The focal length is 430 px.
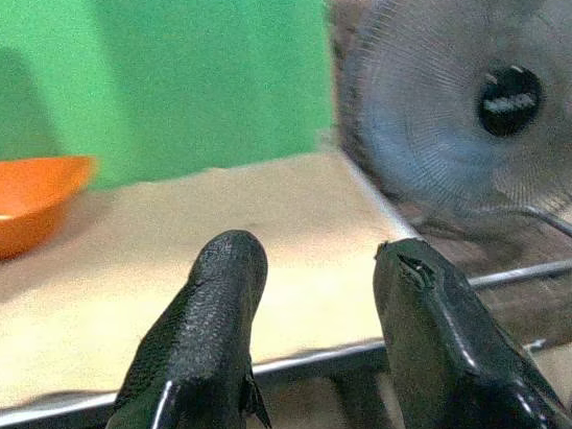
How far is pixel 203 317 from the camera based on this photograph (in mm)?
66

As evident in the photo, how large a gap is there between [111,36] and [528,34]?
0.544 m

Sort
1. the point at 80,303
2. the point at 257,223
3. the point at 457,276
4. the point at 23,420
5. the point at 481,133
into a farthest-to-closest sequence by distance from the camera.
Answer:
the point at 481,133, the point at 257,223, the point at 80,303, the point at 23,420, the point at 457,276

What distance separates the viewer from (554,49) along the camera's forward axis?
599mm

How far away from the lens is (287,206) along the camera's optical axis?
459mm

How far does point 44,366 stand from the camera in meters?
0.279

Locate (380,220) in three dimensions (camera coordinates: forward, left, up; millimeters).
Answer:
(404, -89, -6)

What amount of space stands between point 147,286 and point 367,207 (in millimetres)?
223

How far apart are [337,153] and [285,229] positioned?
18.2 centimetres

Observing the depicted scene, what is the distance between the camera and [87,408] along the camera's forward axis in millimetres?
246

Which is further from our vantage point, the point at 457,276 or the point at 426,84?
the point at 426,84

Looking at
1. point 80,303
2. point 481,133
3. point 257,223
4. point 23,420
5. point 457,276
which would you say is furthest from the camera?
point 481,133

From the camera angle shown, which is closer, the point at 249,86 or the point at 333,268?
the point at 333,268

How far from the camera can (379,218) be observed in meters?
0.406

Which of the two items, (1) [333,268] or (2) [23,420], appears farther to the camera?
(1) [333,268]

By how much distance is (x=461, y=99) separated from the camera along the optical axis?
623mm

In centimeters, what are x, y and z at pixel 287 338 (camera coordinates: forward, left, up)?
(27.6, -0.1, -8.1)

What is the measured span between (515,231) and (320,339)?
25.25 inches

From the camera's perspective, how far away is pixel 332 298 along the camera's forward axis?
1.003ft

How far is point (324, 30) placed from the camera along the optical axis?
510 mm

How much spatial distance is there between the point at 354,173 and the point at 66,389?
1.184 feet

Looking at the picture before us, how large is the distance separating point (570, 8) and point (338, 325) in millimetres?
565

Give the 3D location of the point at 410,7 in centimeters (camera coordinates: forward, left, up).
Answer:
(57.6, -16.8, 27.9)
